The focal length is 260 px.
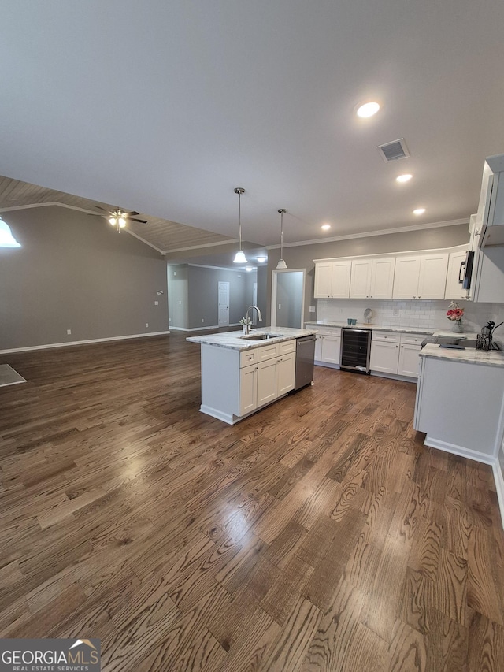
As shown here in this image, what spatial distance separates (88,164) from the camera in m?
2.67

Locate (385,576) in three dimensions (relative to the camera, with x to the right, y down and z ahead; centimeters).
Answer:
(70, 126, 136)

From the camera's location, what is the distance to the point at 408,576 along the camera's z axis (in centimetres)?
135

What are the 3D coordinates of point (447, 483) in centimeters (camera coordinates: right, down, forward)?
(157, 118, 207)

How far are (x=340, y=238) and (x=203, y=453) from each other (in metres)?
5.02

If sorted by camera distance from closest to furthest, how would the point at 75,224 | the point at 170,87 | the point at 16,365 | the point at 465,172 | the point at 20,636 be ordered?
the point at 20,636
the point at 170,87
the point at 465,172
the point at 16,365
the point at 75,224

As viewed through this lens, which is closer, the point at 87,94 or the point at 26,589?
the point at 26,589

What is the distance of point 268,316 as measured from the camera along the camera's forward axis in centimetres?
680

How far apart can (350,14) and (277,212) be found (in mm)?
2887

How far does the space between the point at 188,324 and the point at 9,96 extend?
8676mm

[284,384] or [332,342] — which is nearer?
[284,384]

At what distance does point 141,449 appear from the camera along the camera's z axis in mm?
2447

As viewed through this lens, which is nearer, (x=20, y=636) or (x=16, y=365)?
(x=20, y=636)

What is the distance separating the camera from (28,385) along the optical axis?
4070mm

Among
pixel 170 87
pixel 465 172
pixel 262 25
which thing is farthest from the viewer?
pixel 465 172

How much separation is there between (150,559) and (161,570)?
96 millimetres

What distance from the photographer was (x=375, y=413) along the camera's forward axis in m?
3.27

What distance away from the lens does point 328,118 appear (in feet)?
6.33

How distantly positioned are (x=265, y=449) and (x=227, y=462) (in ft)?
1.29

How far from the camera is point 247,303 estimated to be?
42.6 ft

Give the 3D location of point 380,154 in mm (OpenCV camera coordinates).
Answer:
(1190, -1681, 2381)

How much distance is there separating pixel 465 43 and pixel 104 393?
4797 millimetres

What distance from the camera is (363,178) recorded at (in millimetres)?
2875
